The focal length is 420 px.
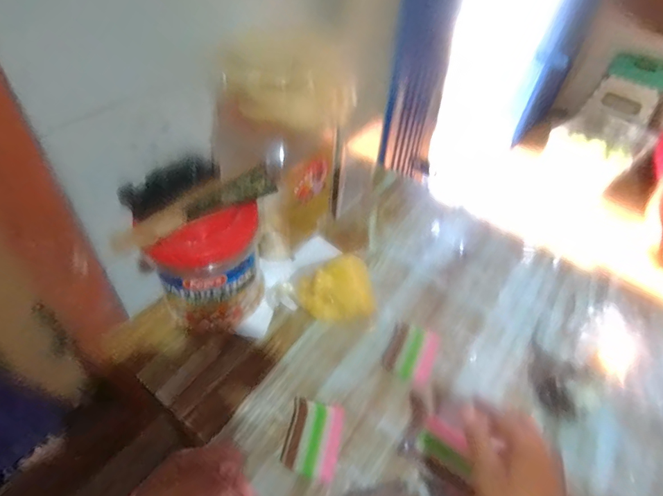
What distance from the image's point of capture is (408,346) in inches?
22.10

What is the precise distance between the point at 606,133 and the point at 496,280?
2.112 m

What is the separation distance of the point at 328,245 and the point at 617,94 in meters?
2.321

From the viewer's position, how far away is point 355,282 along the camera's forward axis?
59.6 cm

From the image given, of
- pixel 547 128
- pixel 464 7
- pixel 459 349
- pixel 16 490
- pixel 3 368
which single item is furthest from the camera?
pixel 547 128

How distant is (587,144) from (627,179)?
1.103 ft

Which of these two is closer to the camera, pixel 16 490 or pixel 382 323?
pixel 382 323

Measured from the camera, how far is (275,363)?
1.785 feet

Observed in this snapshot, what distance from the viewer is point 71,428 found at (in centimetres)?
74.7

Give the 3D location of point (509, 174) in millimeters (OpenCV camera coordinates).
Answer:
(1010, -415, 2357)

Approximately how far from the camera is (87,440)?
2.521ft

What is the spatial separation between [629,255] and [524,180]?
0.788 meters

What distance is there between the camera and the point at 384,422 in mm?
504

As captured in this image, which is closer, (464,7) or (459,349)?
(459,349)

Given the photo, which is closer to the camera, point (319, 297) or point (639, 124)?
point (319, 297)

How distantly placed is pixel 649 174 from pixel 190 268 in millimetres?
2451

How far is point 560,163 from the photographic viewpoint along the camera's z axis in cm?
237.4

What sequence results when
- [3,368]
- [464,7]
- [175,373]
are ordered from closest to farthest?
[175,373] < [3,368] < [464,7]

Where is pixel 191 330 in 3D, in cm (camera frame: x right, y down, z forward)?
(-18.7, 11.0, 55.2)

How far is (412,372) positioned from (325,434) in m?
0.142

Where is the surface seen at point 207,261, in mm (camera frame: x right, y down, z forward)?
(-145, 16, 485)

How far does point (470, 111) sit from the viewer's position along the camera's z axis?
243.6 cm

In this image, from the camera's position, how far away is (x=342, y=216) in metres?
0.726
